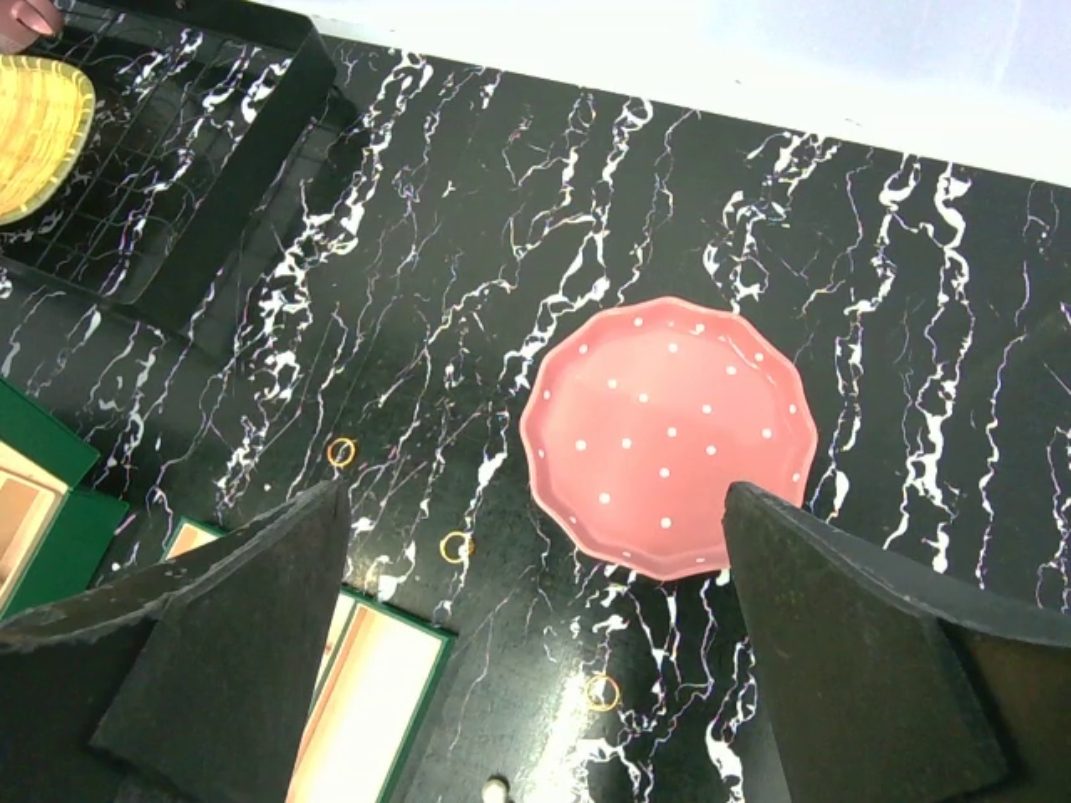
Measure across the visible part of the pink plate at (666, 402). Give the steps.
Real size ≈ 19.1 cm
Edges: (563, 526), (769, 344)
Apparent size = √((769 - 563)² + (526 - 344)²) = 275 px
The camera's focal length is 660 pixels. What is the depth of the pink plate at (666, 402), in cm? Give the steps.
Depth = focal length × real size / apparent size = 660 × 19.1 / 275 = 45.8 cm
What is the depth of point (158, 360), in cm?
53.4
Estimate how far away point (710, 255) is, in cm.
50.8
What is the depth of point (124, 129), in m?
0.61
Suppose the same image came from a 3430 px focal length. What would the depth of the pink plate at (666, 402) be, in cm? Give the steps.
Depth = focal length × real size / apparent size = 3430 × 19.1 / 275 = 238.2 cm
